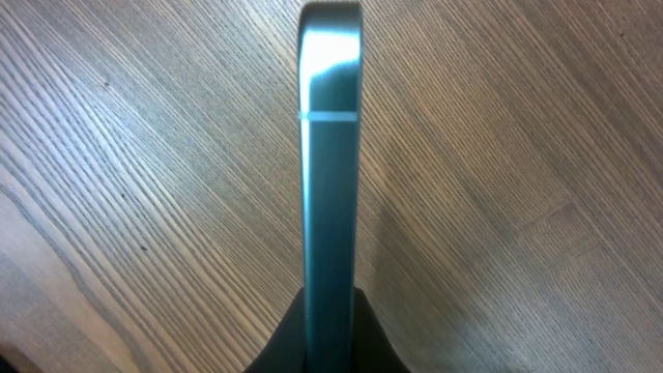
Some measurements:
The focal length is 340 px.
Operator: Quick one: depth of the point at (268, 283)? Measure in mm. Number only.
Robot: 256
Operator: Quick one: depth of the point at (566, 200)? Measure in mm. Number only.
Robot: 224
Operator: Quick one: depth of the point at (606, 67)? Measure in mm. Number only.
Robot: 206
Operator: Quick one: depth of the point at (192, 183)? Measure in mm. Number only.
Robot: 244
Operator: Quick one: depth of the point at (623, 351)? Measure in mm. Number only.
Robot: 244
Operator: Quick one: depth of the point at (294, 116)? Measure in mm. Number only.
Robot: 228
